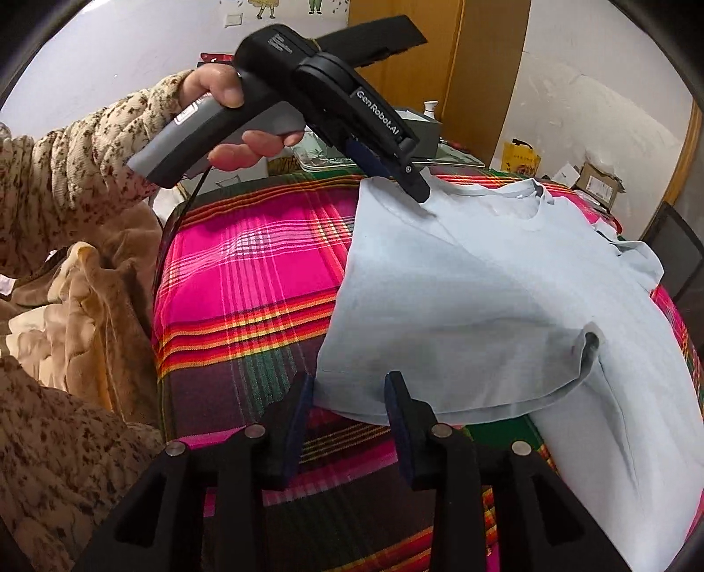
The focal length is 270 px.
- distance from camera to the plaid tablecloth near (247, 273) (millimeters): 169
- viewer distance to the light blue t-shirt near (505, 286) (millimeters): 162
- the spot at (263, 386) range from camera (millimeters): 124
